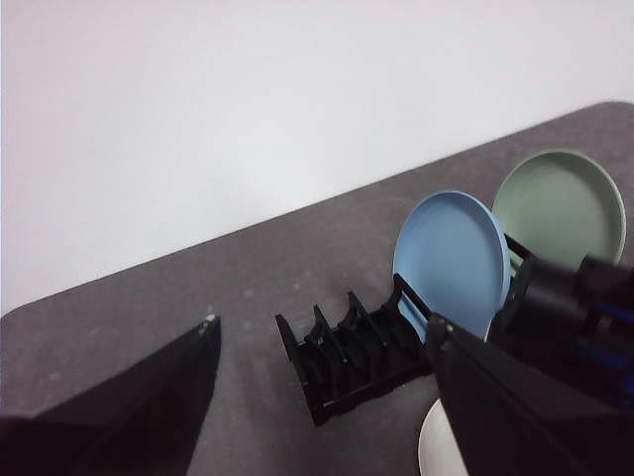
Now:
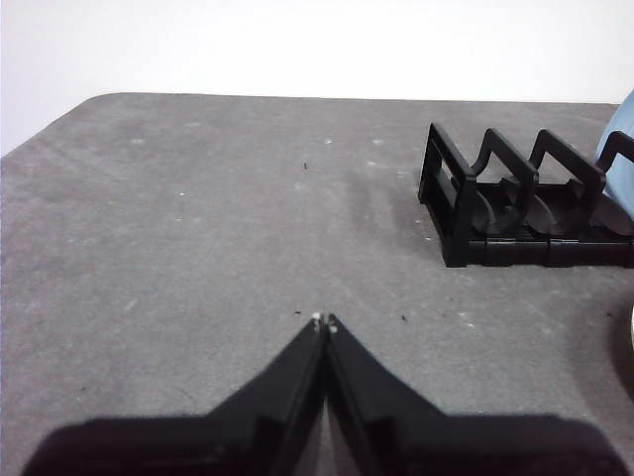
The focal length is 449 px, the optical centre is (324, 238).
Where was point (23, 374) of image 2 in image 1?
out of view
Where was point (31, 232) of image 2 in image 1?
out of view
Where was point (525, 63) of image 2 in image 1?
[340, 165]
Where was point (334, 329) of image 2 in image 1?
on the gripper
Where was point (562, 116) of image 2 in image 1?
[379, 201]
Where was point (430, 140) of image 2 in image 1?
[279, 323]
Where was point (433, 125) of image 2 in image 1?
[276, 315]
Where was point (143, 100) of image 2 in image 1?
[39, 313]
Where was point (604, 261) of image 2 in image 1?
[410, 377]
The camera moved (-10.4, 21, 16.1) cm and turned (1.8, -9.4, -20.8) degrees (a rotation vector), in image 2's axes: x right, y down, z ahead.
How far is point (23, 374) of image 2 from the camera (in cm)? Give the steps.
In image 1: out of view, so can't triangulate
Depth ≈ 25.8 cm
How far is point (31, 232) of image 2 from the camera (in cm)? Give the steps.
In image 1: out of view, so can't triangulate
Depth ≈ 38.1 cm
